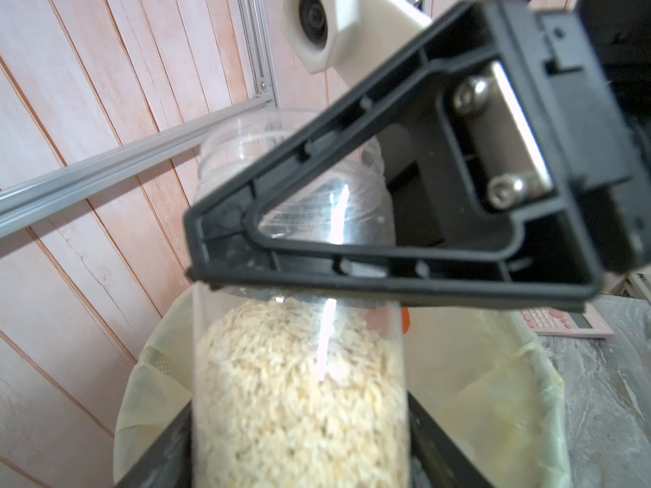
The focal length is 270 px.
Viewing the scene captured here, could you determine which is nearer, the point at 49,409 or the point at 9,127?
the point at 9,127

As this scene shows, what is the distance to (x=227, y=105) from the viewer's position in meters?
0.524

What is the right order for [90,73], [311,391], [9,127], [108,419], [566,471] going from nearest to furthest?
1. [311,391]
2. [566,471]
3. [9,127]
4. [90,73]
5. [108,419]

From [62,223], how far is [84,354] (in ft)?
0.515

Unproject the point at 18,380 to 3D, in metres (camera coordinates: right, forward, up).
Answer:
(-0.331, 0.264, -0.137)

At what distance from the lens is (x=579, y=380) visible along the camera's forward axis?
1.416 ft

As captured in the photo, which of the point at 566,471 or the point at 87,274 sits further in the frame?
the point at 87,274

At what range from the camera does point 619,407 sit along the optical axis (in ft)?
1.307

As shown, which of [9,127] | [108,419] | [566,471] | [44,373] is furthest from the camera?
[108,419]

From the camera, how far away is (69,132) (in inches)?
11.70

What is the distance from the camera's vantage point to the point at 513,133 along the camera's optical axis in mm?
55

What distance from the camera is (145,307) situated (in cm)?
39.6

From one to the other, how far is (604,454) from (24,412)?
682 mm

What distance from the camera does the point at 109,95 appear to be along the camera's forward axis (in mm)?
334

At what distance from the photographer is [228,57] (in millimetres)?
516

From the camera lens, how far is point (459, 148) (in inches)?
2.35

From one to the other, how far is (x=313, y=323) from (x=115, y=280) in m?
0.412

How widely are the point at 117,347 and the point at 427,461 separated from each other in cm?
44.2

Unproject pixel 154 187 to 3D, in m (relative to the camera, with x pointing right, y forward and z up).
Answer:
(-0.263, 0.400, 0.080)

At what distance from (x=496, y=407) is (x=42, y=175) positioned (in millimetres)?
463

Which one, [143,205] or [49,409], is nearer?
[49,409]

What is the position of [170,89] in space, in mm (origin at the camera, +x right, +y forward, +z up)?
(-242, 411, 225)

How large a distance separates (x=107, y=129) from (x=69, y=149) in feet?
0.171
